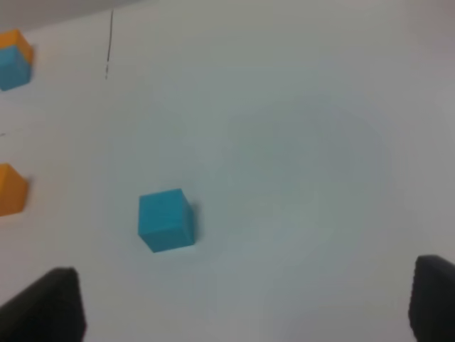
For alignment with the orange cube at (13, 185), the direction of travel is left.
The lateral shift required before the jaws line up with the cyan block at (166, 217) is 58 millimeters left.
